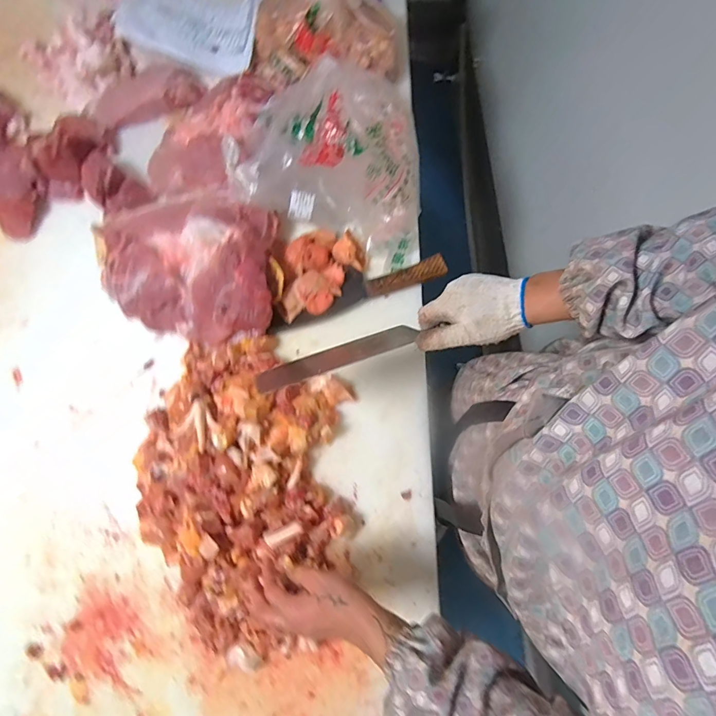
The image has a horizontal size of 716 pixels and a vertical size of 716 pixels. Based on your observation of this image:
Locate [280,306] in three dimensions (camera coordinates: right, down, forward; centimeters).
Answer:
(-13.9, -9.2, 73.4)

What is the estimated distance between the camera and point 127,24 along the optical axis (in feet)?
2.886

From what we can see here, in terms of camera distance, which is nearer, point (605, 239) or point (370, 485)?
point (605, 239)

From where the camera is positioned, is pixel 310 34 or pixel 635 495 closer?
pixel 635 495

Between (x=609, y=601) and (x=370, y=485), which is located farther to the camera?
(x=370, y=485)

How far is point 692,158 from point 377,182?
50.6cm

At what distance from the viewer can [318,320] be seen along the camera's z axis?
756 millimetres

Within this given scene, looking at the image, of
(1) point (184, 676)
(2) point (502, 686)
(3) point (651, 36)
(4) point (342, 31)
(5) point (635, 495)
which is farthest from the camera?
(4) point (342, 31)

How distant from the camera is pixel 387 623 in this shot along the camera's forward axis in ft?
1.474

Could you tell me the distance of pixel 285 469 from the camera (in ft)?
2.157

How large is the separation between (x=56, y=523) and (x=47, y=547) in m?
0.036

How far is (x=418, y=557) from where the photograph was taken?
0.647 m

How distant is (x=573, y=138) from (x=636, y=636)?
1053mm

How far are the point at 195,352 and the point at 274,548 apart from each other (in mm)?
350

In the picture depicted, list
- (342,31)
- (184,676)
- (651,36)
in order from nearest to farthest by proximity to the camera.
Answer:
(184,676)
(651,36)
(342,31)

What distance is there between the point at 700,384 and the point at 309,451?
549 mm

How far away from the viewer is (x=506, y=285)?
0.486 meters

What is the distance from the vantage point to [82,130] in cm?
80.5

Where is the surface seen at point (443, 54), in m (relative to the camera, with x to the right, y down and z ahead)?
(0.381, -1.353, 1.818)

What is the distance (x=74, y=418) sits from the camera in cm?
69.7

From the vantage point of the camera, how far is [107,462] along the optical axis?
0.676 m

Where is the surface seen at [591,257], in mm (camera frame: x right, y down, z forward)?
(230, -98, 401)

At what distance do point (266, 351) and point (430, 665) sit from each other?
0.504m
